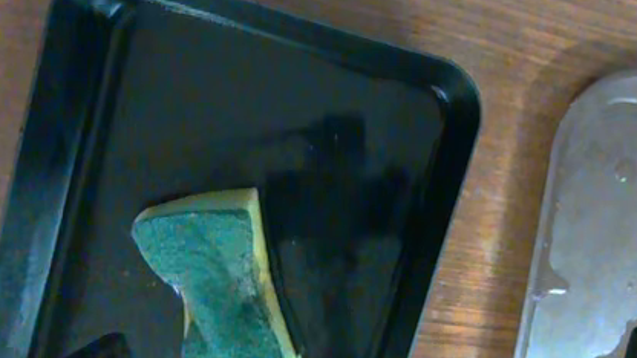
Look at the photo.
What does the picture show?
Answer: A green and yellow sponge rests in a black tray on a wooden surface, with part of a grey object to the right.
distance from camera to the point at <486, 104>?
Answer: approx. 25.6 centimetres
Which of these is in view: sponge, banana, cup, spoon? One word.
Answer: Sponge
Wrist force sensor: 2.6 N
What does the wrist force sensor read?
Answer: The wrist force sensor reads 2.6 N.
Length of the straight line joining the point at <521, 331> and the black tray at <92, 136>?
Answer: approx. 24.9 centimetres
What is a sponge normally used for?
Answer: It is normally used for scrubbing and wiping things clean.
